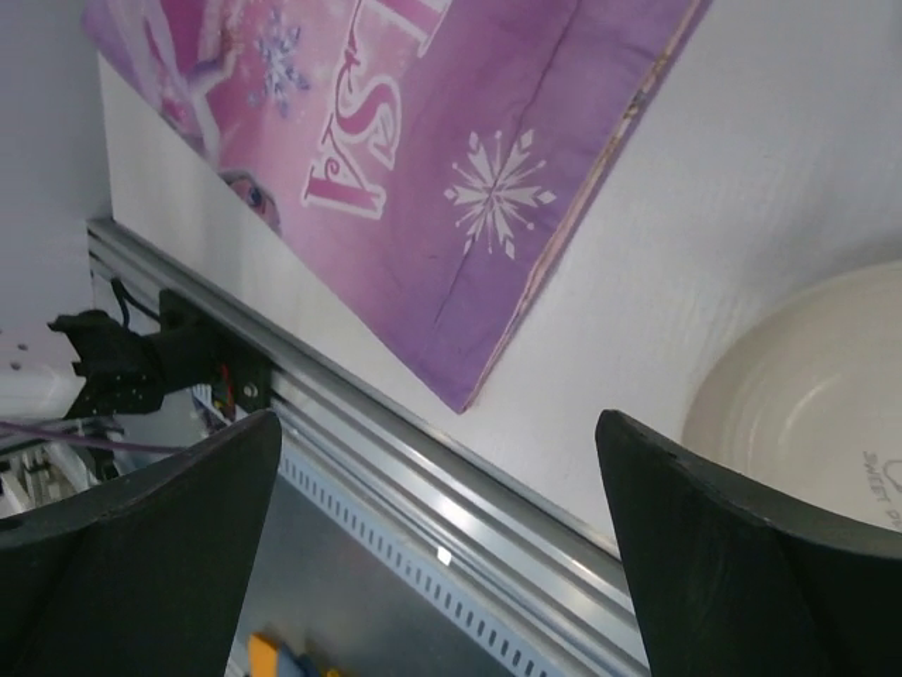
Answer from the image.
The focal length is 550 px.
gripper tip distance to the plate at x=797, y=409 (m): 0.184
